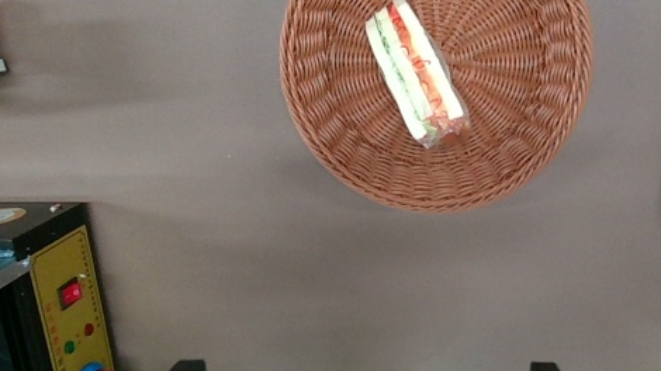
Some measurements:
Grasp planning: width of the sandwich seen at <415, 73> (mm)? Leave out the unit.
53

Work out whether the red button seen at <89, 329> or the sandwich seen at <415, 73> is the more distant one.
red button

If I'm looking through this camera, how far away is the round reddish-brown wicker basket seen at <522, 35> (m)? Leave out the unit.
0.541

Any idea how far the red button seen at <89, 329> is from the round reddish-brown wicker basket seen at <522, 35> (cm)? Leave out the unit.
57.4

